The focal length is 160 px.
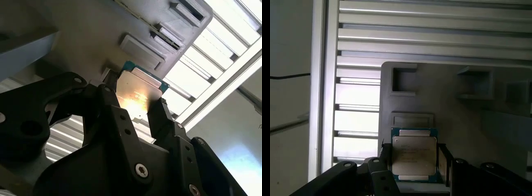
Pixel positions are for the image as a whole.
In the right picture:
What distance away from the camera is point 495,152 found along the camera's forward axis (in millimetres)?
233

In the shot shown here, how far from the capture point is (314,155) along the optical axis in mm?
238

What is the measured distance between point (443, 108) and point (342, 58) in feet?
0.54

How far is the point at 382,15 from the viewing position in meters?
0.23

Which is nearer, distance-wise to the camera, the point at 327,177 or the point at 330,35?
the point at 327,177

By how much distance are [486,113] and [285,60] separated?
1.28 metres

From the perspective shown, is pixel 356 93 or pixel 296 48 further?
pixel 296 48

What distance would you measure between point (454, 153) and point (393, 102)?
4.54 inches

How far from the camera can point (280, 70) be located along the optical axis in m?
1.08

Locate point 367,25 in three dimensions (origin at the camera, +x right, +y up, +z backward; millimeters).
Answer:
(-49, 109, -234)

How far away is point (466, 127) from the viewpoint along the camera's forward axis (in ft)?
0.76

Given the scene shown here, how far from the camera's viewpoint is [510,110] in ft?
0.76

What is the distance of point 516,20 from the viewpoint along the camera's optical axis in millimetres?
232

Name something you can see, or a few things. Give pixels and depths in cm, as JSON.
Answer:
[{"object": "cpu", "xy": [414, 157], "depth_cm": 15.4}]

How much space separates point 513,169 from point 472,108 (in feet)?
0.36

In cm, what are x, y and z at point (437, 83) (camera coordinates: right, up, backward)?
(5.1, 2.3, -22.9)

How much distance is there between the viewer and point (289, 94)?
1.09 metres

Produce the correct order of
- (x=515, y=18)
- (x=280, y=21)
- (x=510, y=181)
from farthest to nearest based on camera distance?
(x=280, y=21)
(x=515, y=18)
(x=510, y=181)
